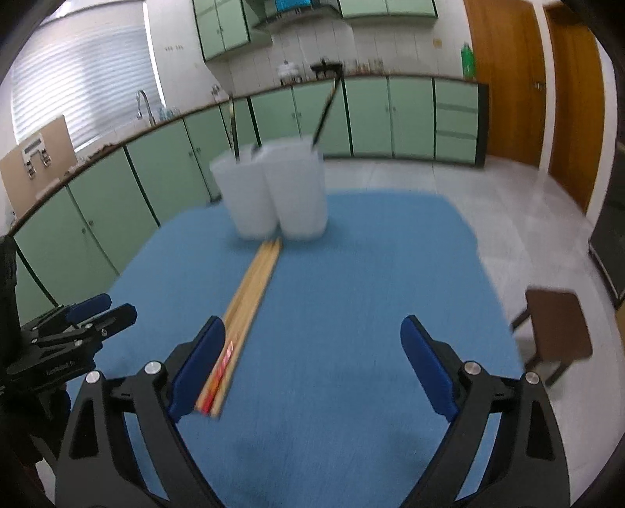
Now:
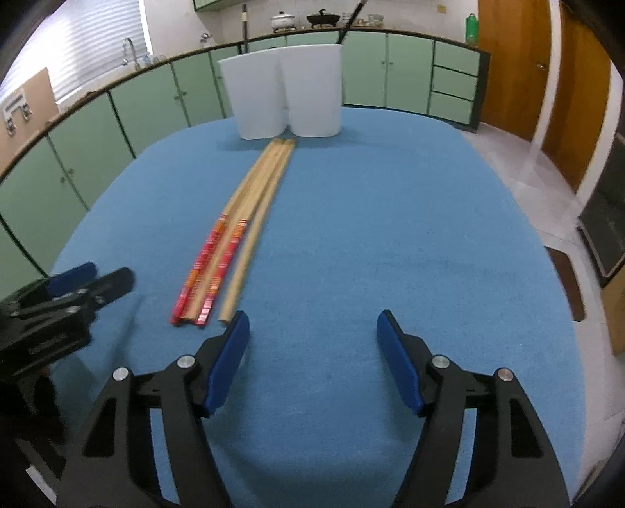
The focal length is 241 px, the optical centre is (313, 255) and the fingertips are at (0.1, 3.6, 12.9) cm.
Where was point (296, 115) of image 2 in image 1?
[283, 217]
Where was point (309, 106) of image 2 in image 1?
[294, 210]
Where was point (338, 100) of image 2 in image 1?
[325, 192]
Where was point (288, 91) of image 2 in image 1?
[275, 198]
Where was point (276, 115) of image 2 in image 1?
[267, 216]
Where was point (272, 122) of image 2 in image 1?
[264, 224]
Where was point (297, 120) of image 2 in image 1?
[284, 221]
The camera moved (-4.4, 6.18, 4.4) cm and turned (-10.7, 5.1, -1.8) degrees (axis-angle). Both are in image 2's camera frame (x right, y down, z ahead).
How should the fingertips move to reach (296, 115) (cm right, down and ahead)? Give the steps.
In image 1: (283, 217)
Lens distortion: too large to triangulate
Depth ≈ 25.9 cm
Right of the camera ≈ -2.1 cm
Down from the camera ≈ -17.2 cm
From the fingertips = (right, down, depth) − fingertips = (-2.1, -17.2, 25.9) − (0.1, 3.6, 12.9) = (-2.2, -20.8, 13.0) cm
Between the fingers? no
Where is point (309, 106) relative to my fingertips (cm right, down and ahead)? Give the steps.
In image 1: (294, 210)
Lens distortion: too large to triangulate
Depth ≈ 24.5 cm
Right of the camera ≈ -0.5 cm
Down from the camera ≈ -17.6 cm
From the fingertips = (right, down, depth) − fingertips = (-0.5, -17.6, 24.5) − (0.1, 3.6, 12.9) = (-0.6, -21.2, 11.6) cm
Between the fingers? no
